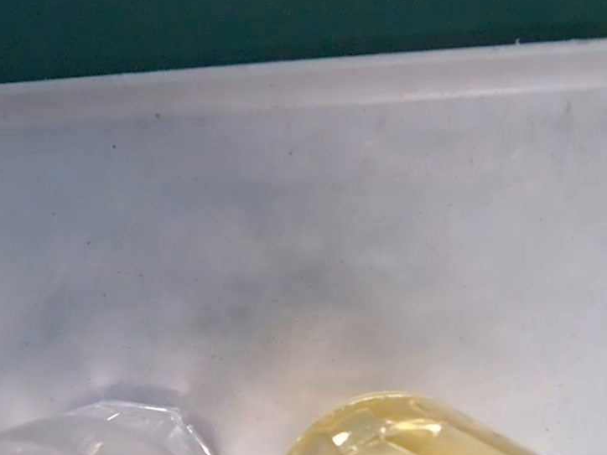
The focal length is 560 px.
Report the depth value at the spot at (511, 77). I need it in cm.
19.2 cm
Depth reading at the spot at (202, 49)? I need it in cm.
19.1 cm
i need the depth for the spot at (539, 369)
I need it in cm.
18.5 cm
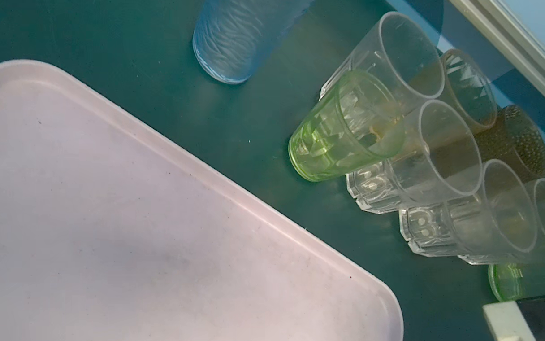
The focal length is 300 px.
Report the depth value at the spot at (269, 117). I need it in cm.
30.2 cm
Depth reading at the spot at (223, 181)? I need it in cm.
24.2 cm
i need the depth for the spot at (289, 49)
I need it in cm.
35.3 cm
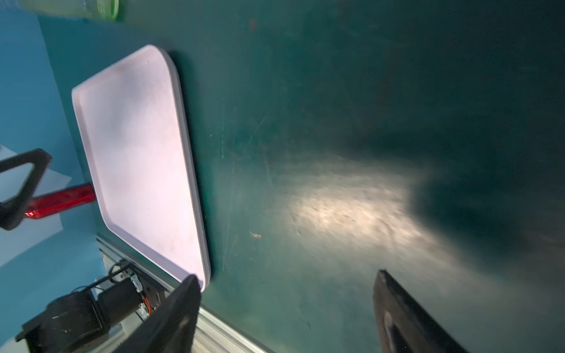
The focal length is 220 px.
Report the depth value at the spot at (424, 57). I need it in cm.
9.9 cm
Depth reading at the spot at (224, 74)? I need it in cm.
17.5 cm
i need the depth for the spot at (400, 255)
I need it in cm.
13.1 cm
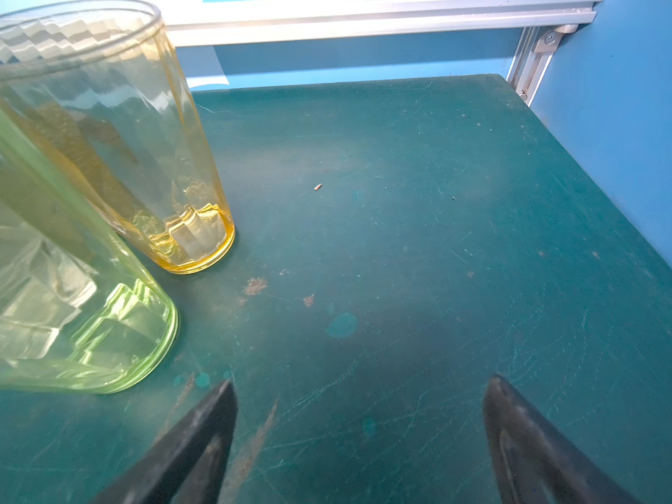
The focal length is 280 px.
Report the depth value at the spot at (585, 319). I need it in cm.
17.6 cm
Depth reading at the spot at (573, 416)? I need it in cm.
14.9 cm
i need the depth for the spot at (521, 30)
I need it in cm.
33.0 cm
